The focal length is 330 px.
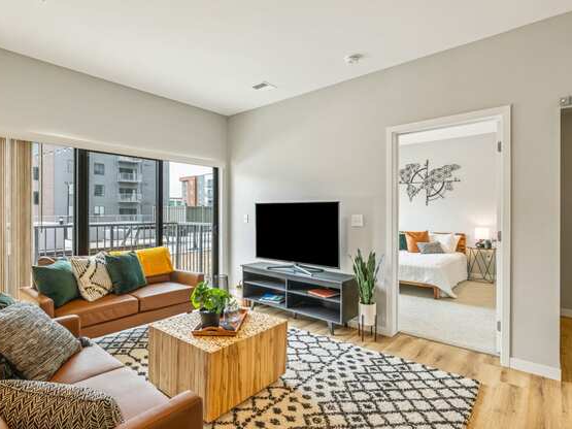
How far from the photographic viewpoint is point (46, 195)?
3.55 metres

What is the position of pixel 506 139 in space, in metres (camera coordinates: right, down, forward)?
(1.78, -0.60, 2.62)

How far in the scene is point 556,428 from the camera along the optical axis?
6.19 ft

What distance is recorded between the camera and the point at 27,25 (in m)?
2.67

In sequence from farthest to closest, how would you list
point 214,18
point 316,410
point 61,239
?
point 61,239, point 214,18, point 316,410

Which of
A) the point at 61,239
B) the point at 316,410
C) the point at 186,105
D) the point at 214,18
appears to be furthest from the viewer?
the point at 186,105

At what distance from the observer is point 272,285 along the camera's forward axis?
3.94 metres

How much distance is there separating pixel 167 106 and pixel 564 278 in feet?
17.3

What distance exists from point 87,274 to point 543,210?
3.92 meters

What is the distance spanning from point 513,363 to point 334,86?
125 inches

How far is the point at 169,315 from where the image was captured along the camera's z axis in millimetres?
3410

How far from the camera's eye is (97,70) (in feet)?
11.4

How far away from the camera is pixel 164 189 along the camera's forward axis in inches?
180

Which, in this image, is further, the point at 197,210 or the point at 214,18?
the point at 197,210

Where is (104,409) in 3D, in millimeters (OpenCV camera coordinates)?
(-585, 631, 1073)

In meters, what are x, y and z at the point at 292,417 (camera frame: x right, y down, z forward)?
(0.04, 1.23, 1.99)

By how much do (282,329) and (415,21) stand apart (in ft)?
8.33

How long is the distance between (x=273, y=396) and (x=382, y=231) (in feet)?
6.20

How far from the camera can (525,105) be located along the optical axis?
2.56 m

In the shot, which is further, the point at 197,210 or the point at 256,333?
the point at 197,210

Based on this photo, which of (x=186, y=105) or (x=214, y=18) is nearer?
(x=214, y=18)

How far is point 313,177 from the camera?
4006mm

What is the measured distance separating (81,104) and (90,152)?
54 cm
